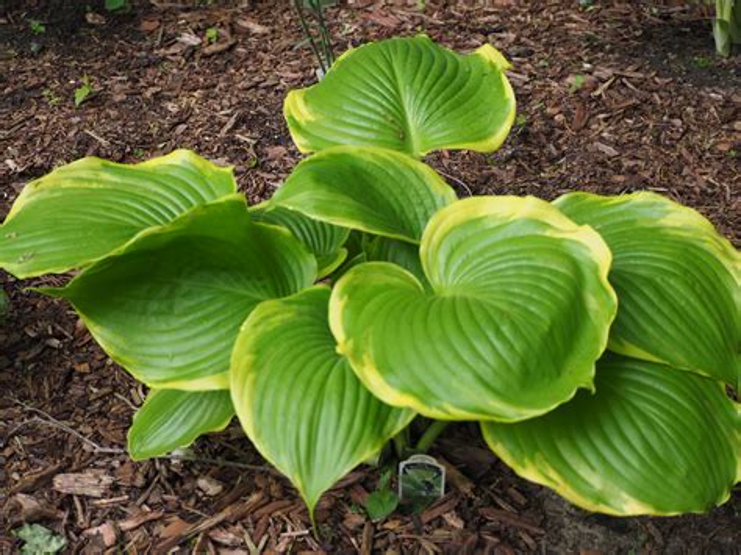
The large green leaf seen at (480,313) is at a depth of 3 ft.
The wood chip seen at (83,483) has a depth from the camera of 4 ft.
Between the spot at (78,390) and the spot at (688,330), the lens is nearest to the spot at (688,330).
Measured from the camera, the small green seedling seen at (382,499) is 4 ft away.
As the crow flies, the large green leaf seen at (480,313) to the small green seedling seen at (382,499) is 1 ft.
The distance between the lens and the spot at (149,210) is 4 ft.
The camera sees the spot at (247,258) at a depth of 4 ft.
